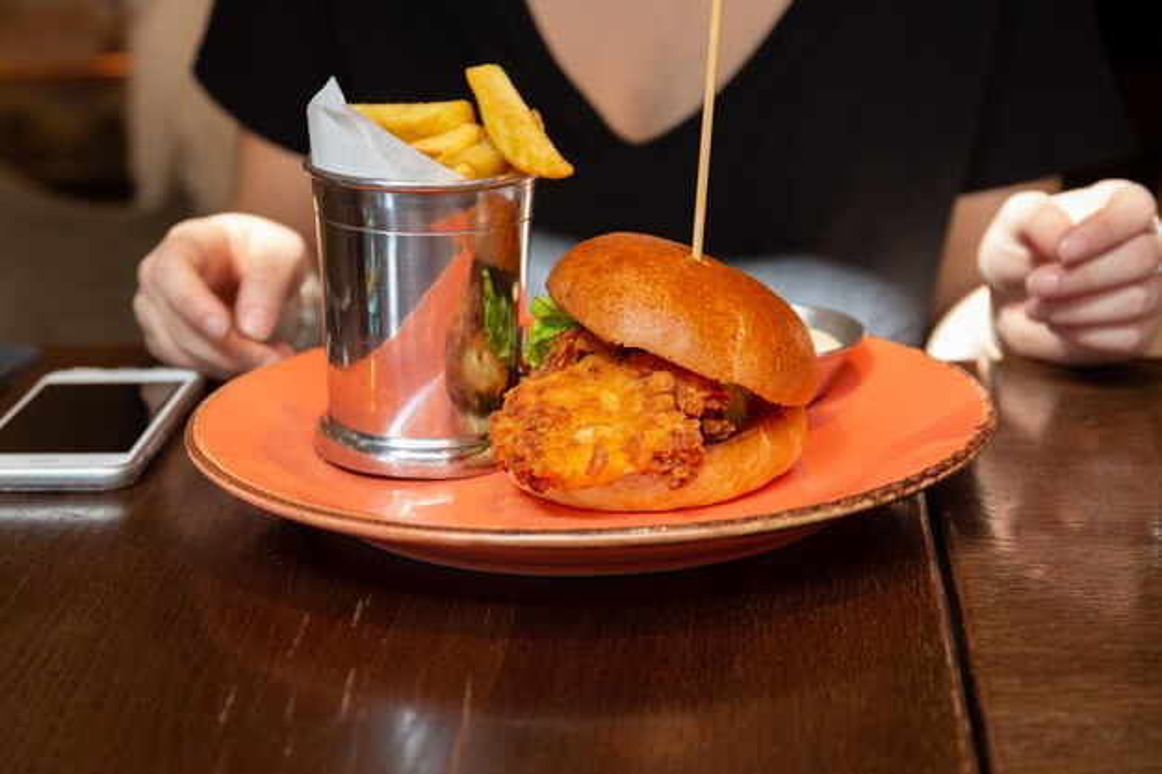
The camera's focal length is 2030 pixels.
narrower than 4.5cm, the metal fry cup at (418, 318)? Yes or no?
no
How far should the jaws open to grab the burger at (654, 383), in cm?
11.9
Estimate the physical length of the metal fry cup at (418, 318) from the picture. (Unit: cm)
11.0
